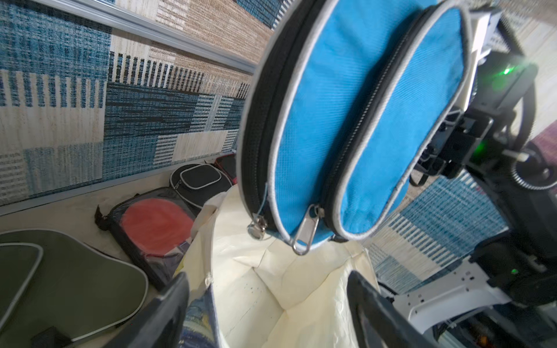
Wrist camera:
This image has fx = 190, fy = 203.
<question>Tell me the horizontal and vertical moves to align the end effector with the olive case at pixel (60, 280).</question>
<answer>35.5 cm to the left / 22.1 cm down</answer>
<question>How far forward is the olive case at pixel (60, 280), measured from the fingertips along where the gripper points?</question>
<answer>approx. 15.2 cm</answer>
